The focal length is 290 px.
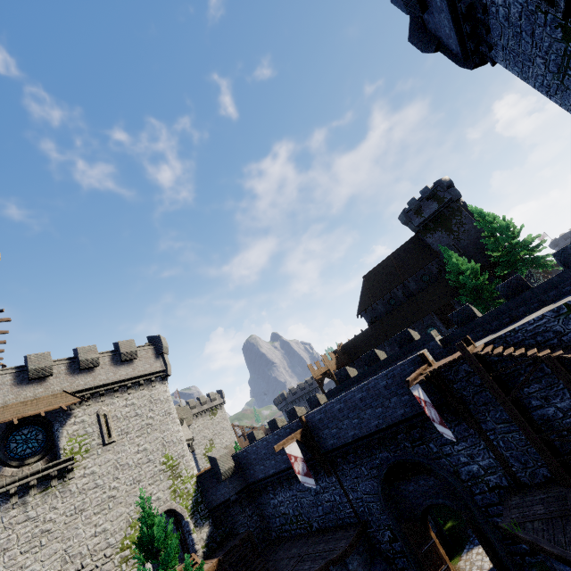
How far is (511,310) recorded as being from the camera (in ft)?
52.3

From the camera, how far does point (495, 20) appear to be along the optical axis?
9.31 meters

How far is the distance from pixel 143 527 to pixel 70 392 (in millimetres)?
12369

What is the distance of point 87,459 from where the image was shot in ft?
65.2

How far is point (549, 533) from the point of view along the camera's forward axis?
10016 mm

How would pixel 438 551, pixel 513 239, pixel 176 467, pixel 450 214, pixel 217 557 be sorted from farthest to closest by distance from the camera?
pixel 450 214 → pixel 513 239 → pixel 176 467 → pixel 217 557 → pixel 438 551

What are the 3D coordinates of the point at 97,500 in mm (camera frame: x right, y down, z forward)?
(-12457, 14292, 18938)

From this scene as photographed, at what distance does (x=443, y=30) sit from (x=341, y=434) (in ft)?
70.1

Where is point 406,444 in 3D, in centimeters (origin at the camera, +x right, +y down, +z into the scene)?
(691, 911, 1633)

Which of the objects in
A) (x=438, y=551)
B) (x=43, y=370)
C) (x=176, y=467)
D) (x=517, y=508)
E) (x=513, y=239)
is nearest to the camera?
(x=517, y=508)

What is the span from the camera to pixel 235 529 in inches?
885

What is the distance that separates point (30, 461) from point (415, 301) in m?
42.2

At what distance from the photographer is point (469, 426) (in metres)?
13.8

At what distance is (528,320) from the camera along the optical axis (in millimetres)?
12812

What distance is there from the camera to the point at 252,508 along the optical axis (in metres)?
23.8

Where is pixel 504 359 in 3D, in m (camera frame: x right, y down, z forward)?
(10.27, 3.45, 13.38)

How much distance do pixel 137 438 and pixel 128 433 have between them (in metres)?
0.81

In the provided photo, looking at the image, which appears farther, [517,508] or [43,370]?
[43,370]

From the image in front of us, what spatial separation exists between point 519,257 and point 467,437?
2498cm

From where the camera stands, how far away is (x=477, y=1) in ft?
30.1

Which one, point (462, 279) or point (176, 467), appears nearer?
point (176, 467)

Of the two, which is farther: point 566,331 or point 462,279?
point 462,279

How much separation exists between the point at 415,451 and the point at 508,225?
26629mm
